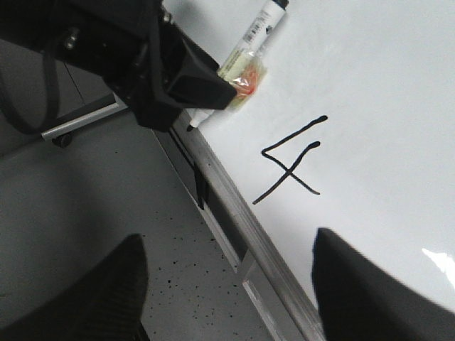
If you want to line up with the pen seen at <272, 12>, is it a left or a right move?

right

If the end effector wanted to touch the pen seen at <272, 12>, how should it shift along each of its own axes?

Right 3.3 centimeters, up 8.4 centimeters and forward 17.7 centimeters.

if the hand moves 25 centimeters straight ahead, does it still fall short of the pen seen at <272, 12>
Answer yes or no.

No.

